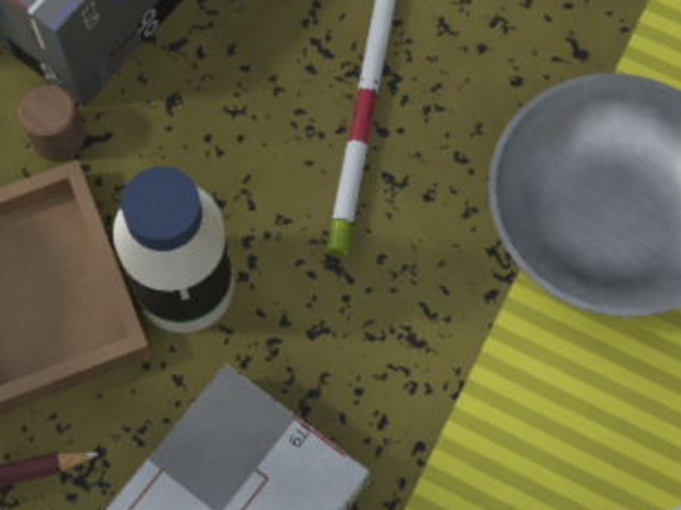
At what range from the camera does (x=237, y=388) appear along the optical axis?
0.587m

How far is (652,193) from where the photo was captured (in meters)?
0.643

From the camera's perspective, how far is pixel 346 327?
62.5 centimetres

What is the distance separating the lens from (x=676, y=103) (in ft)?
2.085

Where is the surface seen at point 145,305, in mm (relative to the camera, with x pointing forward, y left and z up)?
(601, 82, -21)

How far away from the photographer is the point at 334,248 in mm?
628

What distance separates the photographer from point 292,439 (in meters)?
0.580

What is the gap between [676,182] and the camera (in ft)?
2.110

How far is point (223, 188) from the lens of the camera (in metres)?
0.646

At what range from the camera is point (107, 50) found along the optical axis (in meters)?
0.642
